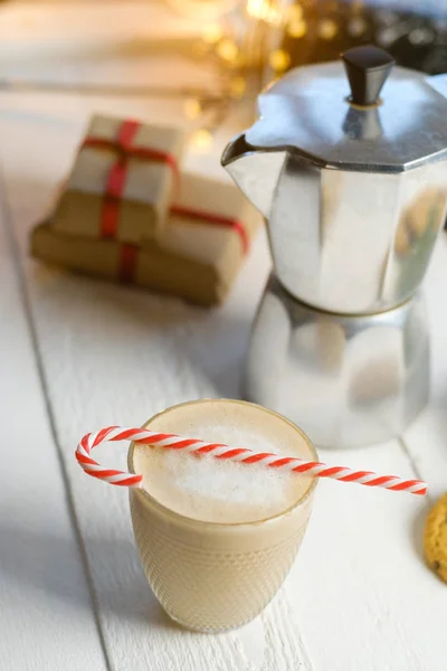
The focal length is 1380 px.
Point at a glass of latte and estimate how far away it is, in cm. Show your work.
Pixel: (219, 513)
Edge pixels: (206, 630), (232, 402)
Size in pixels = sqrt((232 - 206)^2 + (630 - 402)^2) = 229 px
Real size: about 9.3 cm
Depth = focal length * real size / size in pixels = 1380 * 9.3 / 229 = 56.0 cm
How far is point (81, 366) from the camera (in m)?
0.714
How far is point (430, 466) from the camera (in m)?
0.668
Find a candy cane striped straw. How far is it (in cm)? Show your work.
Pixel: (230, 456)
Edge pixels: (79, 443), (425, 483)
Size in pixels = sqrt((425 - 79)^2 + (483 - 443)^2) = 348 px
Real size: about 14.0 cm
Depth = focal length * real size / size in pixels = 1380 * 14.0 / 348 = 55.5 cm
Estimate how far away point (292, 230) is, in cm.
62.5
